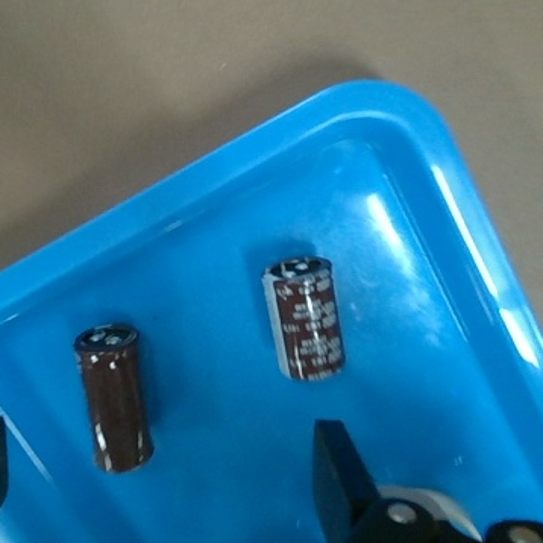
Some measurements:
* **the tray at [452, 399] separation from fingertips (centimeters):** 17.6
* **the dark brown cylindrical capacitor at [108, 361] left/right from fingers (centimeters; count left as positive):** +2.7
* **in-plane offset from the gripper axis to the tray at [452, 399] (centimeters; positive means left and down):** (-13.2, +2.6)
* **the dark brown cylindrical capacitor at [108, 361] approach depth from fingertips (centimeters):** 8.7
